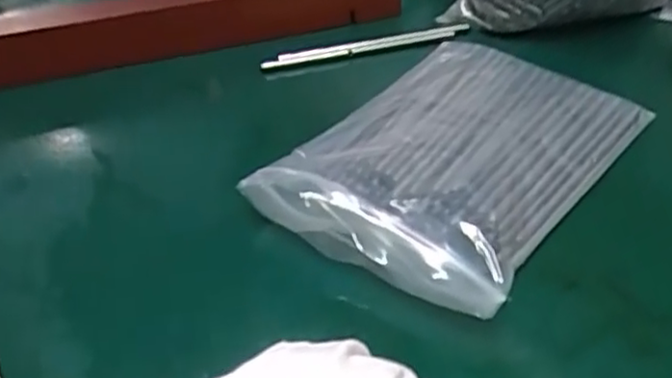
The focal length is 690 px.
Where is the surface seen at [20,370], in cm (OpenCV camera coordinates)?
(-13.5, 7.8, 30.4)

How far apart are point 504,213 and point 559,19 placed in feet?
0.656

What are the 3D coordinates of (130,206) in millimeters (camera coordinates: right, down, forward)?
(-109, 9, 376)

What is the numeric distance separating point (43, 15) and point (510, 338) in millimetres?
365

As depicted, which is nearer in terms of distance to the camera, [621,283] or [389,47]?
[621,283]

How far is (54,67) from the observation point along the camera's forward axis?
497mm

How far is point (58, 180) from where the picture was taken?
402 mm

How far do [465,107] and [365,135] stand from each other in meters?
0.059

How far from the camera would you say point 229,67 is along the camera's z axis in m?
0.485

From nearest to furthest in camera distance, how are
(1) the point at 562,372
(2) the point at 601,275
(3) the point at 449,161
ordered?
(1) the point at 562,372, (2) the point at 601,275, (3) the point at 449,161

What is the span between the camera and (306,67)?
0.476m

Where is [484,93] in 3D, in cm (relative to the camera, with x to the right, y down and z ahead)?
(8.5, -5.4, 39.3)

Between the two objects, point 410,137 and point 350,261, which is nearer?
point 350,261

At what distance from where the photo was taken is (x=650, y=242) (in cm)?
33.2

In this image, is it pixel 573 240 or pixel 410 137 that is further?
pixel 410 137

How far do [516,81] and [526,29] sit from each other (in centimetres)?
9.2

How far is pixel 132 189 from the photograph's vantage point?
385 millimetres

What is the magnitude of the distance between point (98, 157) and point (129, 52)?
4.64 inches

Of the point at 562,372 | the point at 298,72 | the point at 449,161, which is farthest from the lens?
the point at 298,72

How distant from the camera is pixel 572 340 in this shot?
289 millimetres

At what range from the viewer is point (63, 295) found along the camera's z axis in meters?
0.327

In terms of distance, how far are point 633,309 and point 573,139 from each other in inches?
4.11

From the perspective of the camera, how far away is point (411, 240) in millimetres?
304
